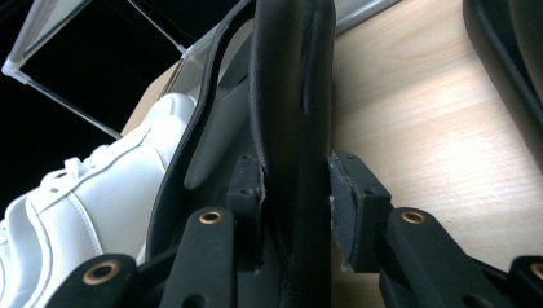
Measure the straight-line distance from the surface at (93, 221) to the surface at (432, 201). Answer in a sentence.
It's about 201 millimeters.
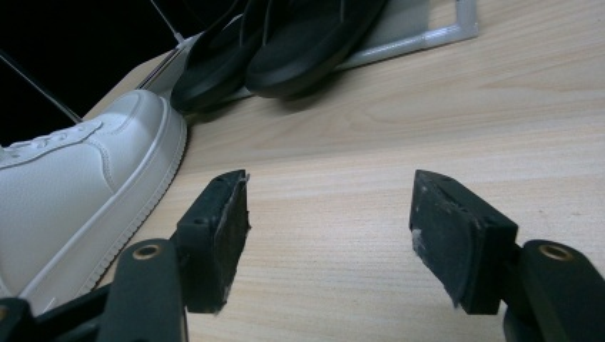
Measure the straight-line distance from the surface at (257, 144) to the surface at (377, 220). Answer in a sentence.
It's about 126 millimeters.
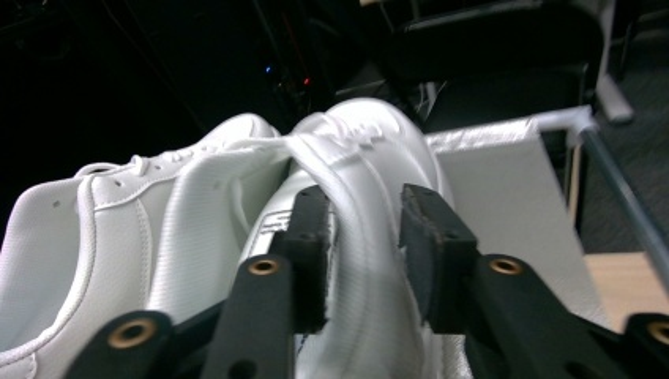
Measure the straight-line distance from the surface at (261, 18) to the surface at (46, 24). Answer in a sentence.
It's about 915 millimeters.
